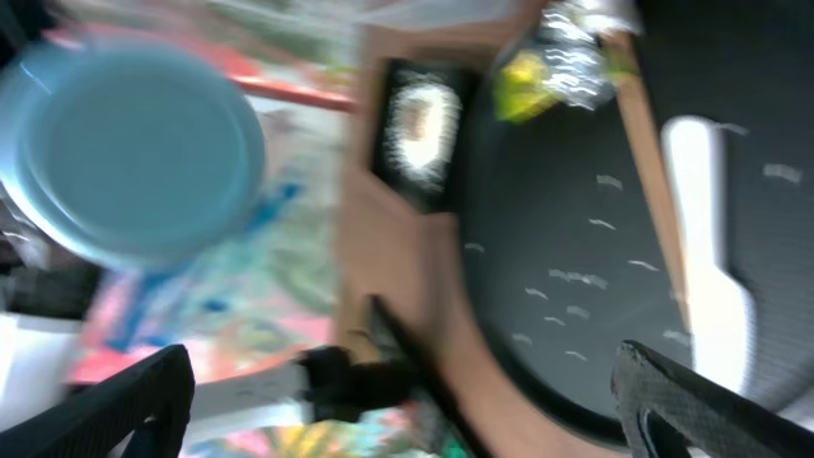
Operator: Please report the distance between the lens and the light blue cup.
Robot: 98 millimetres
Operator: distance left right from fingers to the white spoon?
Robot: right 185 millimetres
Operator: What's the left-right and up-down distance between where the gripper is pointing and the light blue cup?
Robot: left 64 millimetres; up 48 millimetres
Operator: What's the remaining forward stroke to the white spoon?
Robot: 131 millimetres
